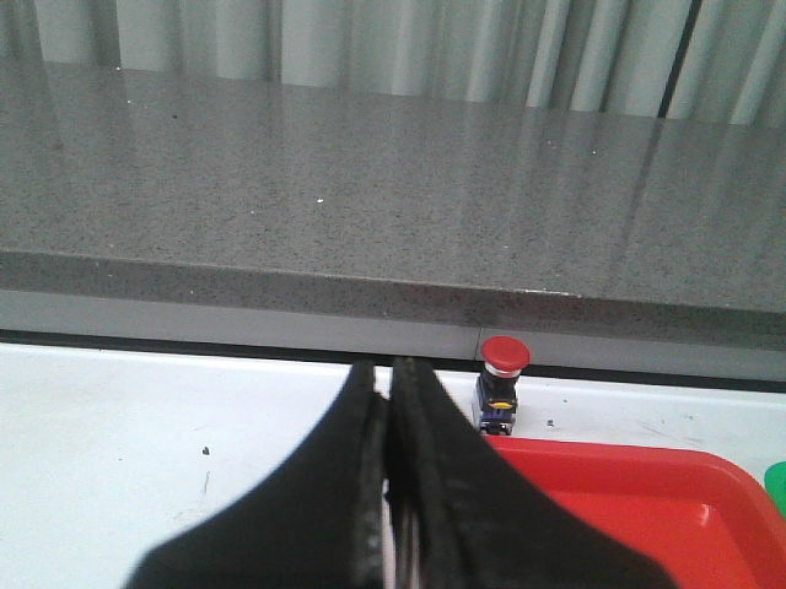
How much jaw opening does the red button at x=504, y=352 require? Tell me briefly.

The real-world width of the red button at x=504, y=352 is close to 38 mm.

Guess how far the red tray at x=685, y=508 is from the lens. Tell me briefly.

The red tray at x=685, y=508 appears at a camera distance of 447 mm.

